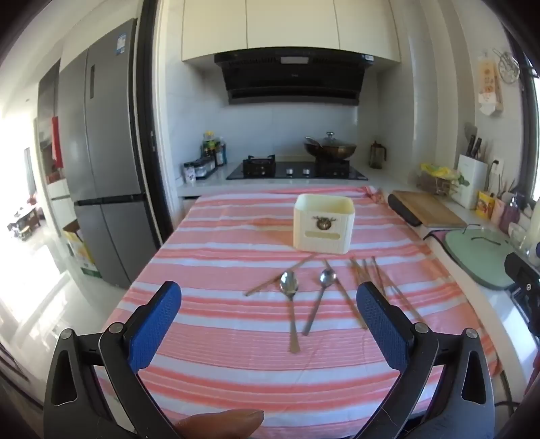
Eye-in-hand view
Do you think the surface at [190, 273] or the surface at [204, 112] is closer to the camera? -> The surface at [190, 273]
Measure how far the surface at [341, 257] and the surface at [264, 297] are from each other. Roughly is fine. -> About 242 mm
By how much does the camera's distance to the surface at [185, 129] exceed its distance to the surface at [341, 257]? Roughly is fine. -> About 499 mm
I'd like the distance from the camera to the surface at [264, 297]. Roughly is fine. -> About 428 mm
